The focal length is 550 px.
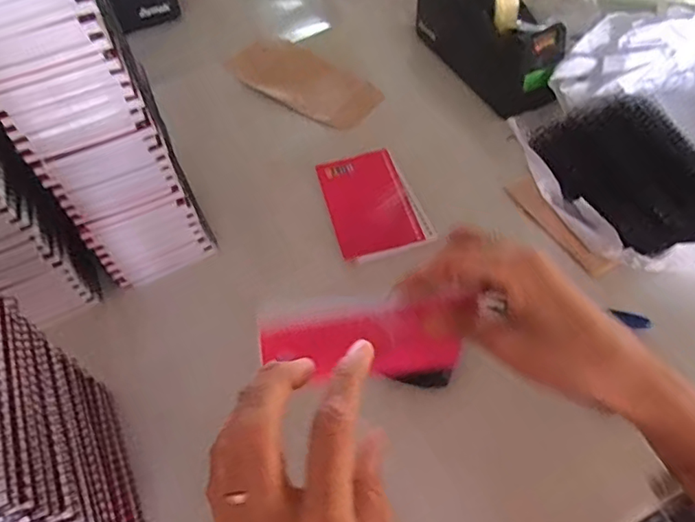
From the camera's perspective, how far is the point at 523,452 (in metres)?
0.399

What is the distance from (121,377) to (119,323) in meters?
0.056

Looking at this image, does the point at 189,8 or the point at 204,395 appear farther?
the point at 189,8

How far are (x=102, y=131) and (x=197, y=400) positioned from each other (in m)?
0.218

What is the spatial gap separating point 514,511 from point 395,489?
0.084 metres

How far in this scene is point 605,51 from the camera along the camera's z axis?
55.2 centimetres

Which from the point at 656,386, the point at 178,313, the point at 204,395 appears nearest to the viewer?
the point at 656,386

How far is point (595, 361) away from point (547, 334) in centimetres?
2.7

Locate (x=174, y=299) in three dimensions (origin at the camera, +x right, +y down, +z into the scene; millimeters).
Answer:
(-158, 35, 500)

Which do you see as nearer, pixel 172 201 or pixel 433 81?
pixel 172 201

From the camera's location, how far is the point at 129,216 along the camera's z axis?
46.1cm

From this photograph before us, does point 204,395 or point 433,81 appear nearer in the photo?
point 204,395

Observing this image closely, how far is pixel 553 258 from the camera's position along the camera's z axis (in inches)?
19.62

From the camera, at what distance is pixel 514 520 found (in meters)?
0.384

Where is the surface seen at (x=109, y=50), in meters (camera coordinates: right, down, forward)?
(-0.158, -0.139, 0.363)

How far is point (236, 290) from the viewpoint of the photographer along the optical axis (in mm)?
498

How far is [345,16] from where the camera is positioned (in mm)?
740

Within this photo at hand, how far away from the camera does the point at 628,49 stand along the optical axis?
53.5 centimetres

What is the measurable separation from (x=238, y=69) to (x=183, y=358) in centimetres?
39.3

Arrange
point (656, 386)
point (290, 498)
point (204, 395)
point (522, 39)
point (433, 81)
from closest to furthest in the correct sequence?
point (290, 498), point (656, 386), point (204, 395), point (522, 39), point (433, 81)

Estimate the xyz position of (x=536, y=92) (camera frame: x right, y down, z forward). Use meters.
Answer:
(0.200, -0.178, 0.577)

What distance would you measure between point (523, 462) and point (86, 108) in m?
0.399

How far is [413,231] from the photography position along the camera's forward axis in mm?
518
